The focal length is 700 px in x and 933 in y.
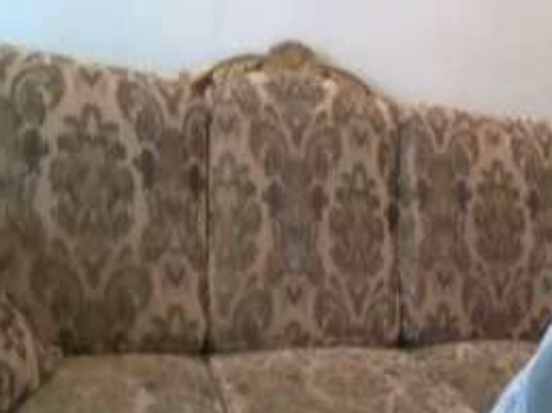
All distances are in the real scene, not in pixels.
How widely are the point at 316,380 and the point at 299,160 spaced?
49.5cm

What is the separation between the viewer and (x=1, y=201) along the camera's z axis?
5.732 ft

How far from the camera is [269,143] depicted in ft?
6.33

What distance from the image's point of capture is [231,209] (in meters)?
1.89

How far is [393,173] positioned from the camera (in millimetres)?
2018

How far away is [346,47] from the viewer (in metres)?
2.25

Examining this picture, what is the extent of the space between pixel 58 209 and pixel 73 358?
0.857 feet

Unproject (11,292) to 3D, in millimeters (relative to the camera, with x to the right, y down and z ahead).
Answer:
(-578, 154, 1736)

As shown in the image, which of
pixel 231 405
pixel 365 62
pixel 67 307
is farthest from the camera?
pixel 365 62

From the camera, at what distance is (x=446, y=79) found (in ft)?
7.70

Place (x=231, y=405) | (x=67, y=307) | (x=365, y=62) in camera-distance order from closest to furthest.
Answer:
1. (x=231, y=405)
2. (x=67, y=307)
3. (x=365, y=62)

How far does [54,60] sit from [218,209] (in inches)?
17.44

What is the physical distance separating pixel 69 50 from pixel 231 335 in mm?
724

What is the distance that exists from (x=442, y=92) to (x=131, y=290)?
114.2 centimetres

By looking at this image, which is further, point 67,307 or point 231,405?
point 67,307

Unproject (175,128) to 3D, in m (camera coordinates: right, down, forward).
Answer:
(-0.237, -0.140, 1.874)

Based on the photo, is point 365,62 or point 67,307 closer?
point 67,307

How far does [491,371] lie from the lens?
176.8 centimetres

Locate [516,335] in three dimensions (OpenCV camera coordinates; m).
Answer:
(0.733, 0.289, 2.035)

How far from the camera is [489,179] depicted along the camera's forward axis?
204.6cm

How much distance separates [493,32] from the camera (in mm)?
2372

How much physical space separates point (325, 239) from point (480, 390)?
0.54 metres
